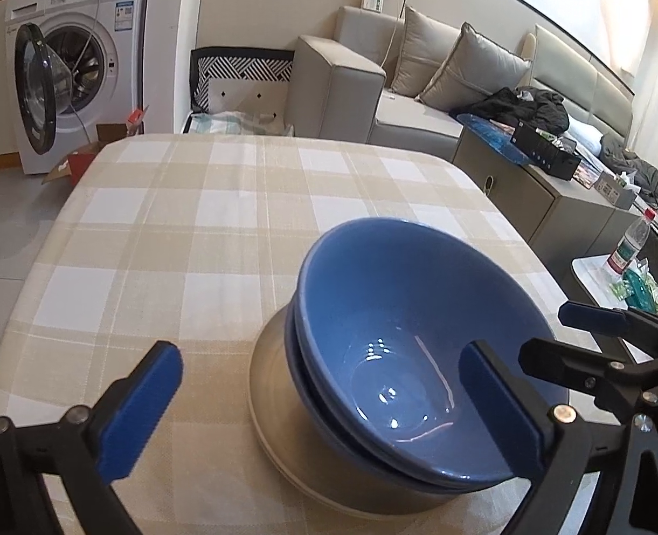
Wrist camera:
Tell me how far into the scene the point at 153,64 sits, measured from the camera. [feet] Reply in plain English.
Answer: In this image, the depth of the point at 153,64 is roughly 3.0 ft.
Taking depth into account, what's the distance between the point at 407,63 and the point at 241,98, in feet? Reply in plain English.
Answer: The 3D distance between the point at 407,63 and the point at 241,98 comes to 2.9 ft.
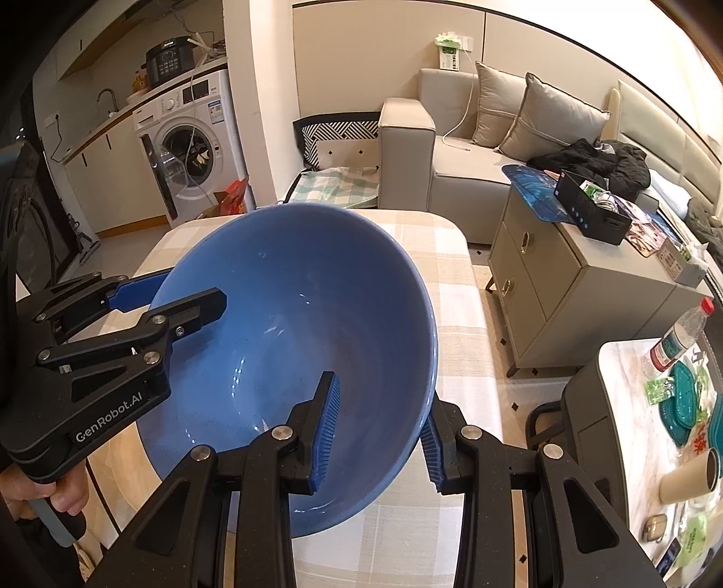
Tell me how far into the scene the point at 440,315 sits, measured from the camera. [feet] Reply in plain English.
Answer: In this image, the depth of the point at 440,315 is roughly 1.2 ft.
Taking depth into account, what's the distance between the point at 387,514 and the point at 373,435, in feet? Reply in plain English.
Answer: The 3D distance between the point at 387,514 and the point at 373,435 comes to 0.5 ft.
